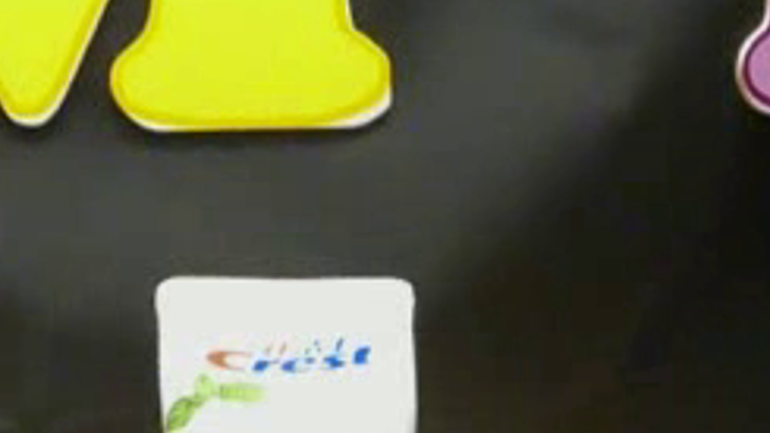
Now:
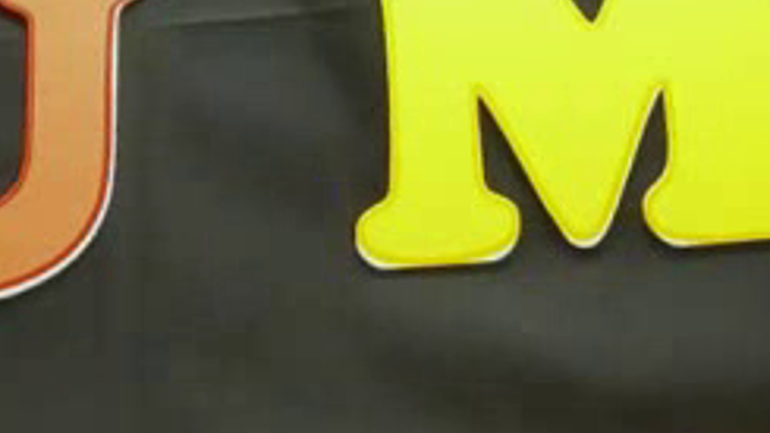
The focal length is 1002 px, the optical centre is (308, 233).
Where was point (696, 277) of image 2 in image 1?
[185, 175]
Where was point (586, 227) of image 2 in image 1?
[33, 99]
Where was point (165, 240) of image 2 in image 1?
out of view
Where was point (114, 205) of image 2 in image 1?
out of view
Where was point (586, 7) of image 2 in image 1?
out of view
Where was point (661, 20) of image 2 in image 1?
out of view
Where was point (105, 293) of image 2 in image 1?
out of view
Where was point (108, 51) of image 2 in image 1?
out of view
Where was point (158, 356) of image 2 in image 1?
out of view
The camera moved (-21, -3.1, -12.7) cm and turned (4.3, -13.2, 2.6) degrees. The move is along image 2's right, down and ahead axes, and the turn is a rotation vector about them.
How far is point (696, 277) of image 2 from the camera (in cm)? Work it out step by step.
In image 1: (185, 175)
Lens distortion: too large to triangulate
Depth ≈ 63.7 cm
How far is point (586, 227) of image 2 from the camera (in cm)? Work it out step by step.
In image 1: (33, 99)
Lens distortion: too large to triangulate
Depth ≈ 64.1 cm
